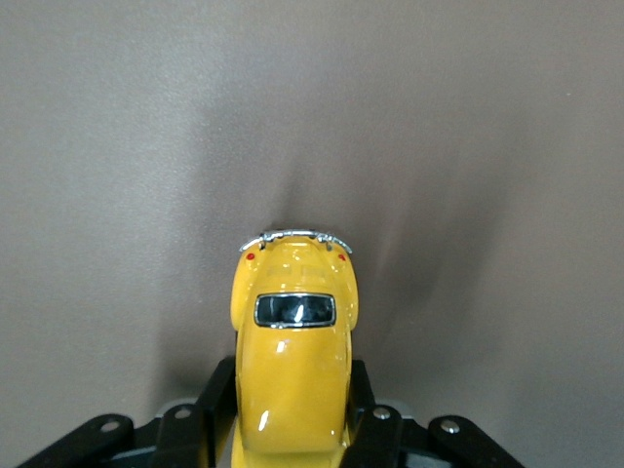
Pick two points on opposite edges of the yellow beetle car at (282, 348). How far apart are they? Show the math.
Real size: about 3.8 cm
Edge pixels: (236, 348), (350, 348)
Apparent size = 350 - 236 = 114 px
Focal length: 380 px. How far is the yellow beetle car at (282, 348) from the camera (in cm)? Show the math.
Distance = focal length * real size / apparent size = 380 * 3.8 / 114 = 12.7 cm
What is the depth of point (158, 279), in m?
0.146
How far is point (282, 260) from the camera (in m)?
0.129
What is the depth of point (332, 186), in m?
0.147
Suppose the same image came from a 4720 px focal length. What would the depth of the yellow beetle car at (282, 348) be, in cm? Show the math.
Distance = focal length * real size / apparent size = 4720 * 3.8 / 114 = 157.3 cm
